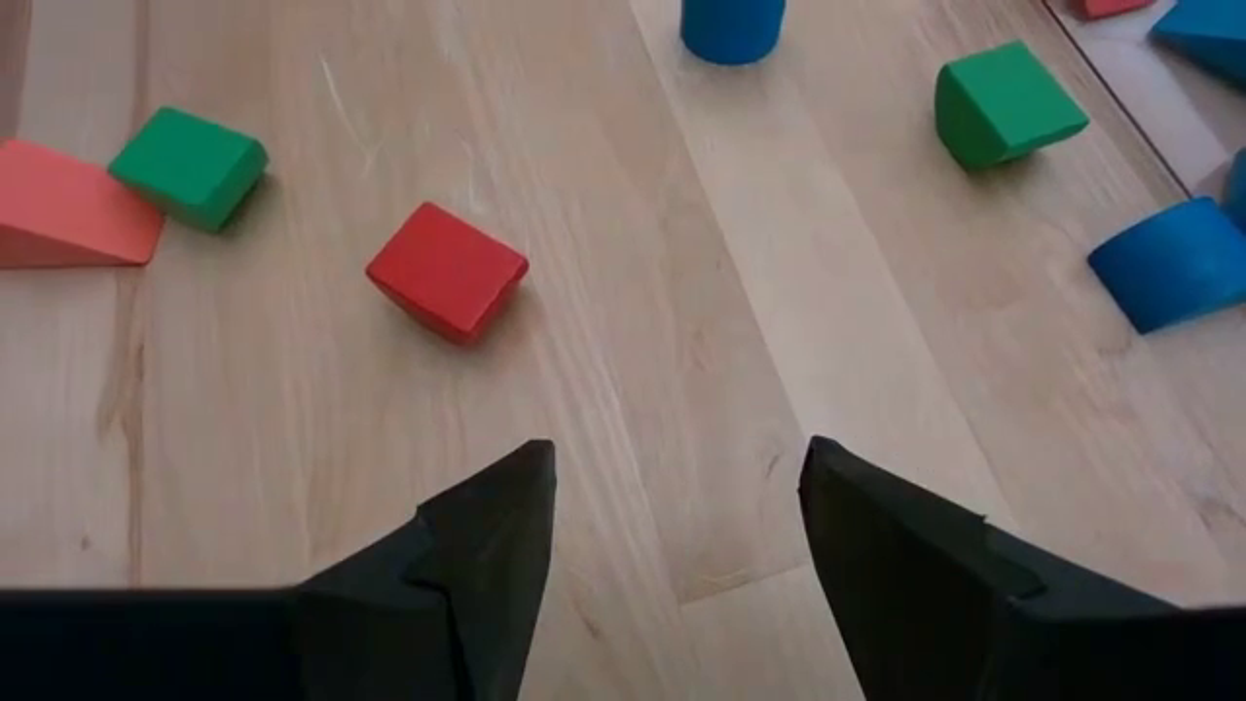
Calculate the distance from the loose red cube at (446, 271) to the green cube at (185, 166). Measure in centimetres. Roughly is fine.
It's about 10 centimetres.

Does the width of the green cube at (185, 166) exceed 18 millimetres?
Yes

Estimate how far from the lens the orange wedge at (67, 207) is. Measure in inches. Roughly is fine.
8 inches from the camera.

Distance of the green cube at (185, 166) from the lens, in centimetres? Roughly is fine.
About 20 centimetres from the camera.

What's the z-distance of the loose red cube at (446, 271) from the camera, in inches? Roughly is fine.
Somewhere near 7 inches.

